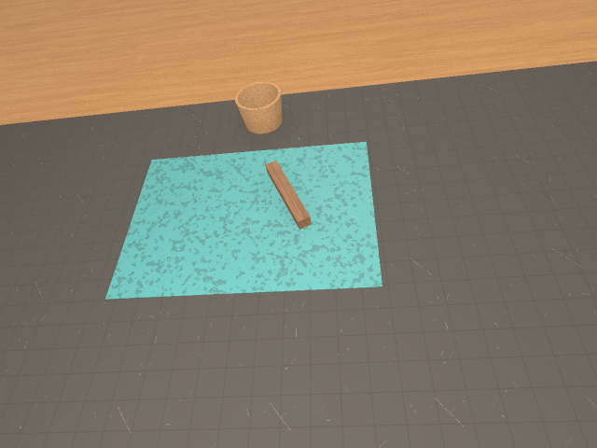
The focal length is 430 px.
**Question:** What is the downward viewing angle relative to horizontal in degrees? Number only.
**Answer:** 51

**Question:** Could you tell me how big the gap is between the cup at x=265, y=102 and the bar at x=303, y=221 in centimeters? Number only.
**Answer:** 8.5

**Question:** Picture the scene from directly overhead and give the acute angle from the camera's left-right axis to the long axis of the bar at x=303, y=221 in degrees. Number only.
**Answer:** 67

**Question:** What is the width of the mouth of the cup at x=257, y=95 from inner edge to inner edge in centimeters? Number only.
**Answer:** 6.5

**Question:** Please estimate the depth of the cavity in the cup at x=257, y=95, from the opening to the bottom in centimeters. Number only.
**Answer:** 4.8

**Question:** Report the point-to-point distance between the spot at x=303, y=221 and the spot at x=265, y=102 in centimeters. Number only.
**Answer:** 26.7

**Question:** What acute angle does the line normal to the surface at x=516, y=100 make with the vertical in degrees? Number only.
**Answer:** 0

